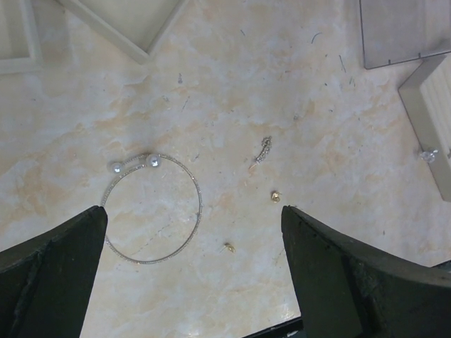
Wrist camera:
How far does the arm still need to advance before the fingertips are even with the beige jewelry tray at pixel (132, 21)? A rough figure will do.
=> 208 mm
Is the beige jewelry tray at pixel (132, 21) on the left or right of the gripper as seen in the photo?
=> Left
